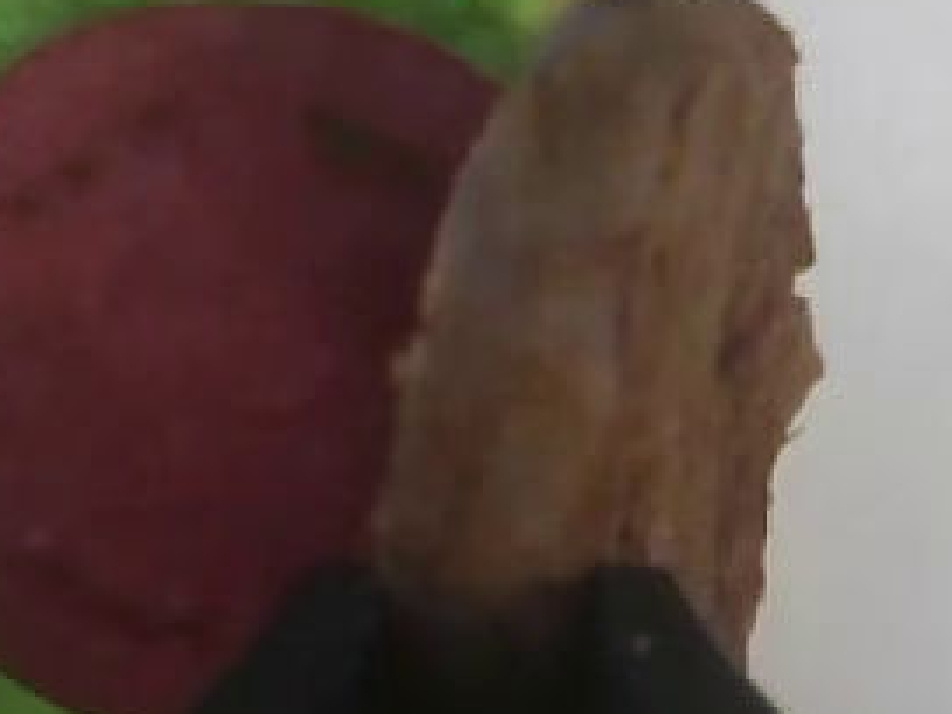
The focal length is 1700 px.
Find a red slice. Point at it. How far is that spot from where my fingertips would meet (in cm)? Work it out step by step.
Where the fingertips would meet: pixel (486, 696), depth ≈ 12.2 cm
Red slice: pixel (127, 313), depth ≈ 18.9 cm
Ahead = object depth − fingertip depth = 18.9 − 12.2 = 6.7 cm
Right of the fingertips ≈ -4.0 cm
Down from the fingertips ≈ -2.9 cm
Straight-line distance = √(ahead² + right² + down²) = √(6.7² + (-4.0)² + (-2.9)²) = 8.3 cm
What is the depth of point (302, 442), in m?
0.192
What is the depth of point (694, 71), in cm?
12.5
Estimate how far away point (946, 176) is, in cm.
22.5
